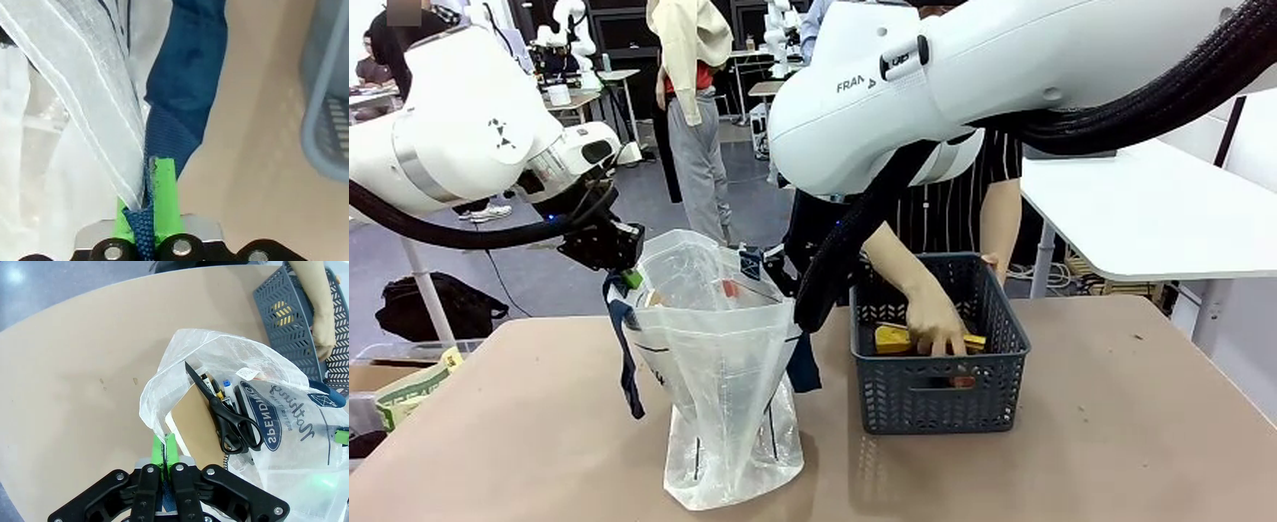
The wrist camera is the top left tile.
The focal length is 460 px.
Q1. distance camera point (x=84, y=105)
Answer in meters. No need to be exact.
A1. 0.12

Q2. Of point (x=330, y=241) and point (x=128, y=162), which has the smaller depth?
A2. point (x=128, y=162)

Q3. Which would the camera see as farther away: point (x=312, y=228) or point (x=138, y=188)?
A3. point (x=312, y=228)

Q4. How far is it from point (x=252, y=202) over to point (x=312, y=228) in meters? No need to be exact.
A4. 0.06

